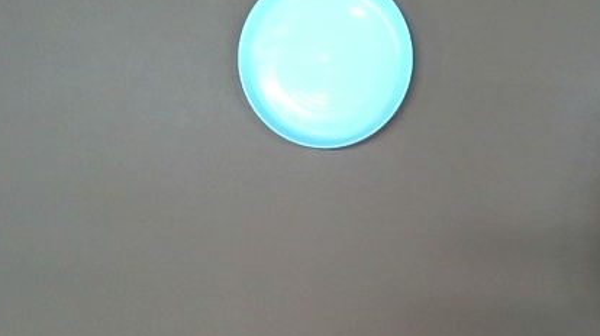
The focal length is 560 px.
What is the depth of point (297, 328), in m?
0.656
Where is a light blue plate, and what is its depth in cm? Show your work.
Pixel: (323, 42)
Endpoints: (238, 58), (412, 58)
Size in pixels = 412 − 238 = 174 px
Real size ≈ 18.6 cm
Depth = focal length × real size ÷ size in pixels = 560 × 18.6 ÷ 174 = 59.9 cm
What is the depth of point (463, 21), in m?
0.601
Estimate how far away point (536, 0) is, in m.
0.595
